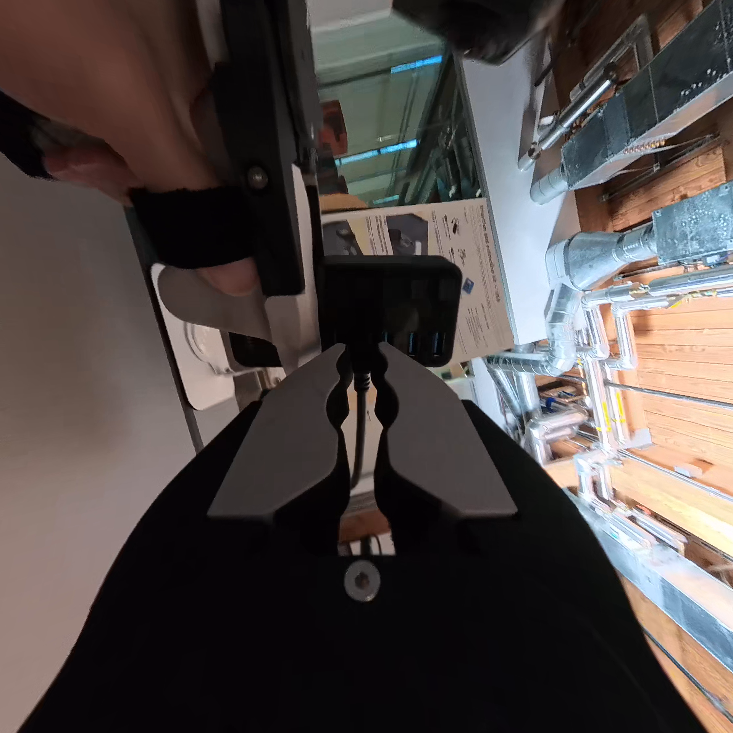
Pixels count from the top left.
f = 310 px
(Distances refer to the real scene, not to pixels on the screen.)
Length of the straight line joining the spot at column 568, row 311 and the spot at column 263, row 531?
3.07 m
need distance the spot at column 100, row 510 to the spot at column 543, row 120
3.47 m
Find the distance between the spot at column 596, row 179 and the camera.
2.15 m
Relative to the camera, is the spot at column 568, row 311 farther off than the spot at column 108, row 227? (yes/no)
Yes
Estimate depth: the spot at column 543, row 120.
2.48 m
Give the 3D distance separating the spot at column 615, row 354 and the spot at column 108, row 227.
3.63 m
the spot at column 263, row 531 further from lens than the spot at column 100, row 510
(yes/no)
No
